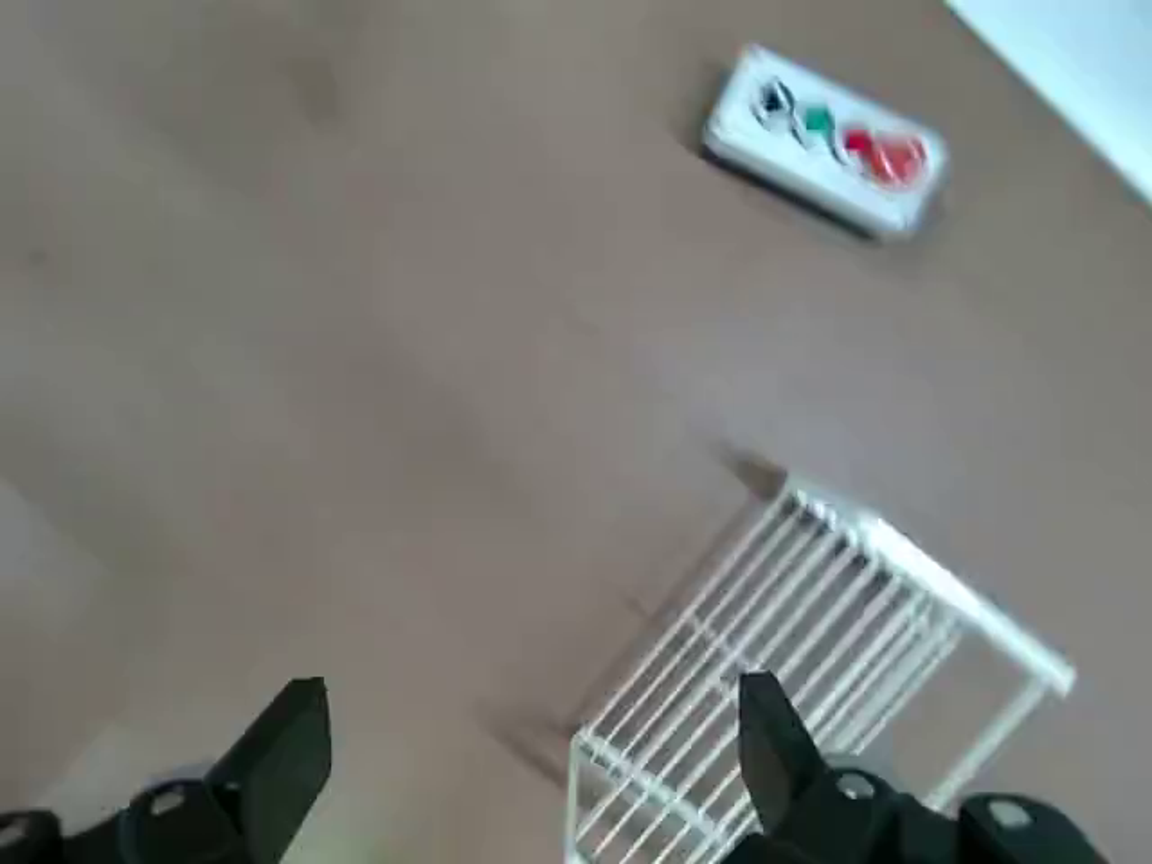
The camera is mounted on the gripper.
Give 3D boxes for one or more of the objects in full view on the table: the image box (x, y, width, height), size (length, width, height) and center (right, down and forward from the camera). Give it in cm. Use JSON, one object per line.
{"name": "white rectangular box", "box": [704, 45, 245, 193], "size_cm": [17.7, 8.3, 8.3], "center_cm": [19.3, -22.1, 55.0]}

